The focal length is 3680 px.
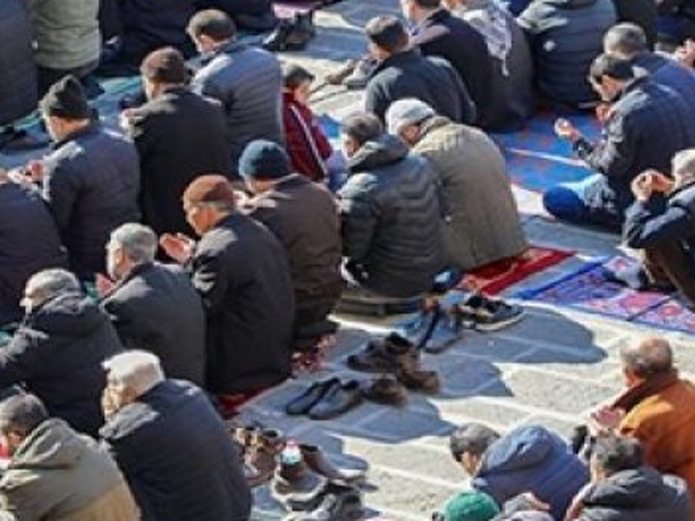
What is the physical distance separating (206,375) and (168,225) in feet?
6.83

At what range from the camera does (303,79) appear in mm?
21544

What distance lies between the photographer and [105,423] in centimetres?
1742

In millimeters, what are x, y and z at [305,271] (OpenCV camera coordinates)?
(-223, 57, 19448)

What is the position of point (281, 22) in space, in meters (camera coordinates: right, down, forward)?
(-0.44, -1.58, 24.47)

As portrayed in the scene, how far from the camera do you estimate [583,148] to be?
21.7m

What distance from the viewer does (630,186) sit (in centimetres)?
2084

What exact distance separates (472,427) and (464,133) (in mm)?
4123

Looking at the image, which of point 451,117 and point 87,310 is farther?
point 451,117

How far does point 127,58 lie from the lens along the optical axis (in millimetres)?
23859

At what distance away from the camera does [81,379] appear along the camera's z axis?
59.2ft

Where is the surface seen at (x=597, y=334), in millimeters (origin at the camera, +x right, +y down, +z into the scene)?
(1341, 398, 19743)

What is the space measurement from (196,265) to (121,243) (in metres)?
0.56

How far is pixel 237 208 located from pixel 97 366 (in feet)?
5.15

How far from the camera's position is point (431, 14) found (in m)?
21.9

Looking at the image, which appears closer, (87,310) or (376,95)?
(87,310)

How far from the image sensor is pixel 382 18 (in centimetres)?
2184

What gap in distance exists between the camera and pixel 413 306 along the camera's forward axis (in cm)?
2017

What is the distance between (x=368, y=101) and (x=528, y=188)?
1.24 metres

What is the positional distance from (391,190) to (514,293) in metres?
1.02
